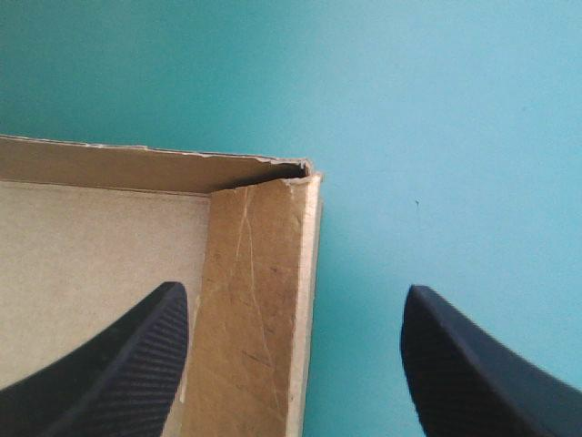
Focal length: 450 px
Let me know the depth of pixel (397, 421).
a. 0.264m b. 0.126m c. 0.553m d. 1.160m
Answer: a.
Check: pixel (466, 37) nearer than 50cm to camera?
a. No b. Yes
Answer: b.
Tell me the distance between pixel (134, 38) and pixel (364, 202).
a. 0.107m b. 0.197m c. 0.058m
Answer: b.
